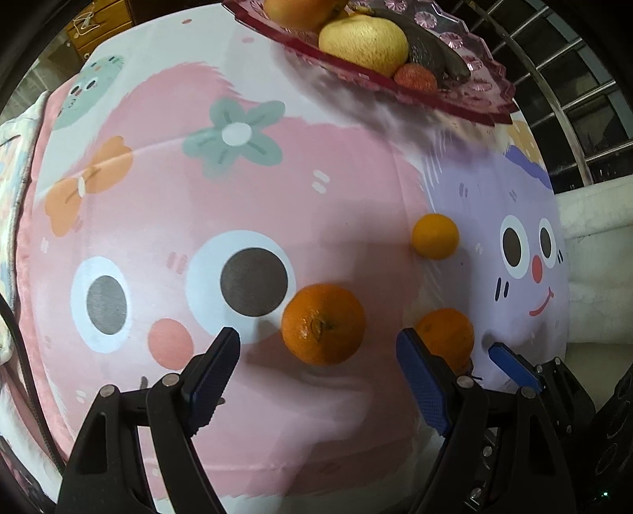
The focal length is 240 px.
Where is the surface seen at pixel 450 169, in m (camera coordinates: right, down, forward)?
(0.118, -0.086, 0.176)

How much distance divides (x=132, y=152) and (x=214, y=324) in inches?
5.58

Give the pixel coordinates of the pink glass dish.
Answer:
[475, 95]

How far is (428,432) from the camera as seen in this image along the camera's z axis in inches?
6.20

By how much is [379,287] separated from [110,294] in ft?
0.604

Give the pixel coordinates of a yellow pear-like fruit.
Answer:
(364, 40)

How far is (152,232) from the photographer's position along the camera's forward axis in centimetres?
13.0

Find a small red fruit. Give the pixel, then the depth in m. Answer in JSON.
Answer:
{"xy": [415, 77], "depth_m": 0.118}

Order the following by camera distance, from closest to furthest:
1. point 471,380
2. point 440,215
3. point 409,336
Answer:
point 471,380 → point 409,336 → point 440,215

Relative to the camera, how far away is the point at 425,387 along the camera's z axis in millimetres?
79

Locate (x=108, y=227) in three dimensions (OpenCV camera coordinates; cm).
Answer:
(-14.5, -2.8, 12.2)

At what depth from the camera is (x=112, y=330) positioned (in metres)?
0.119

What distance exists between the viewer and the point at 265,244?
5.64 inches

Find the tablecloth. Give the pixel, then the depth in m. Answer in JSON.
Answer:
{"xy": [277, 190], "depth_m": 0.147}

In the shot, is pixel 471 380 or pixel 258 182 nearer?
pixel 471 380

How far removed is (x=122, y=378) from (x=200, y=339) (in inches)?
2.96

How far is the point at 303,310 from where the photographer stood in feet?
0.377

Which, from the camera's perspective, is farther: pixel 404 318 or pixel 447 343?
pixel 404 318

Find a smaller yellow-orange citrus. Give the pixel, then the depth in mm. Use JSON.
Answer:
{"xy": [435, 236], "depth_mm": 137}

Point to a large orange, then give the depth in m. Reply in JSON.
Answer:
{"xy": [323, 324], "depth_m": 0.110}

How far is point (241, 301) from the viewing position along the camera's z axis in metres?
0.139

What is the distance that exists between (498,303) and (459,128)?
6.93 inches

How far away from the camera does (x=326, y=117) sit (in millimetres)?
157
